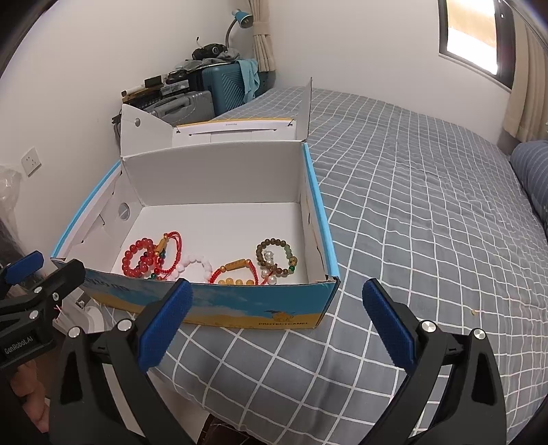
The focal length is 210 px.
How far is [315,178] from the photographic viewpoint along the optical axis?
23.3 cm

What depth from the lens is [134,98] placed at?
630 millimetres

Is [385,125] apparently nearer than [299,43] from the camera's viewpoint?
Yes

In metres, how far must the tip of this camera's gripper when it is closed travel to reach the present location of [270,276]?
0.143

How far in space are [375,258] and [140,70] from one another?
1179 millimetres

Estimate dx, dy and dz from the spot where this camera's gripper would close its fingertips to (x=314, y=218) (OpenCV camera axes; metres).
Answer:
(0.034, -0.041, 0.082)

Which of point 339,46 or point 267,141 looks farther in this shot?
point 339,46

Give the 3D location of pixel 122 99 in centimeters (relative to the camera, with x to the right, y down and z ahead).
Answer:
(-73.1, -57.7, 64.7)

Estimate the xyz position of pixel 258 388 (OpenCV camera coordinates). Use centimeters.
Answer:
(-2.3, 17.5, 17.3)

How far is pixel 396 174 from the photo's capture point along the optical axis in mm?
485

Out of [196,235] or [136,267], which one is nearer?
[136,267]

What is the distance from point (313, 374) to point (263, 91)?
136.7 centimetres

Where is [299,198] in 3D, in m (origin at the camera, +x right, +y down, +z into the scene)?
(0.034, -0.045, 0.375)

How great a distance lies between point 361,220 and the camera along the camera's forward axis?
0.348 metres

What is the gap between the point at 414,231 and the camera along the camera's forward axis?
0.328 meters

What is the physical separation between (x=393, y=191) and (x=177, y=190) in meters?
0.453

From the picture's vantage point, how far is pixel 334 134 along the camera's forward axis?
681mm

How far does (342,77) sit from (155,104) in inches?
38.87

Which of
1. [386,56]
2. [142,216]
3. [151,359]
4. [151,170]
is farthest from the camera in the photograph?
[386,56]

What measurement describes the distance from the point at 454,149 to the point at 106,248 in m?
1.173

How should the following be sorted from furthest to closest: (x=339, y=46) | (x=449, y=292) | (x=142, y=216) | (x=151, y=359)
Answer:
(x=339, y=46) > (x=142, y=216) > (x=449, y=292) > (x=151, y=359)

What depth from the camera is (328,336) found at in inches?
8.38

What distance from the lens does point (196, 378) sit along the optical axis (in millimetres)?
181

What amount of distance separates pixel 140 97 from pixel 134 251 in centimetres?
78.2

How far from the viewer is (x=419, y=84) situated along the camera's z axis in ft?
2.479

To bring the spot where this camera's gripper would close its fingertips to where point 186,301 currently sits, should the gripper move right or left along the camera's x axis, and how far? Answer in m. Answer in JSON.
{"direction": "left", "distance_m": 0.051}

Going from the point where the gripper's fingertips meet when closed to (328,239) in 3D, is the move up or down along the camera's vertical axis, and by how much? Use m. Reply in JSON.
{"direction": "up", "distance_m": 0.023}
